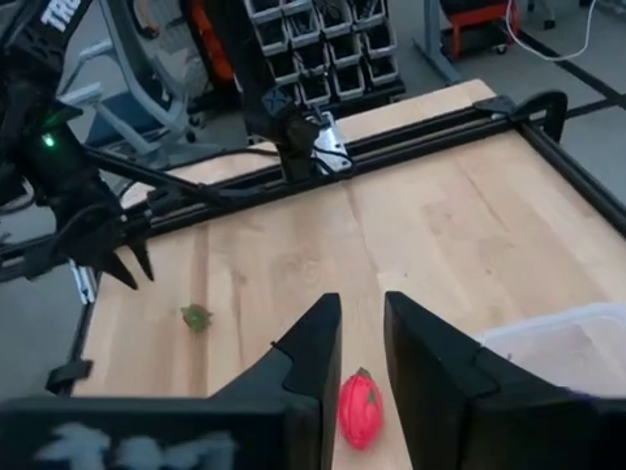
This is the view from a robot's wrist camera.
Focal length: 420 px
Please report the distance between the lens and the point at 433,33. ~261.2 centimetres
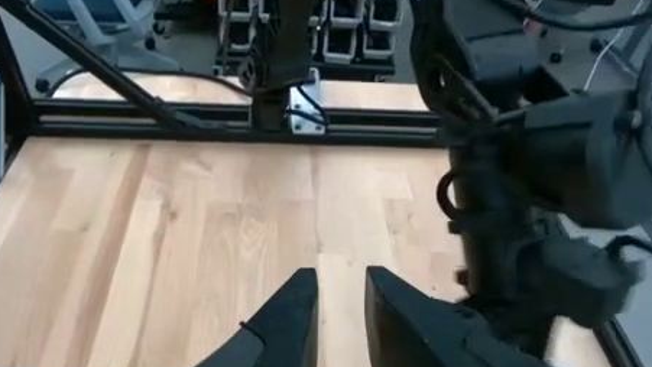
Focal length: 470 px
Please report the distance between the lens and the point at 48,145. ~65.6 centimetres
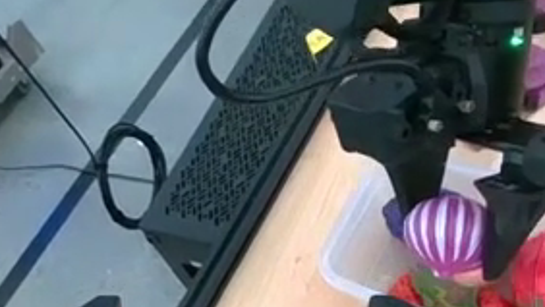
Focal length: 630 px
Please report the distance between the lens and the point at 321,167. ~56.8 centimetres
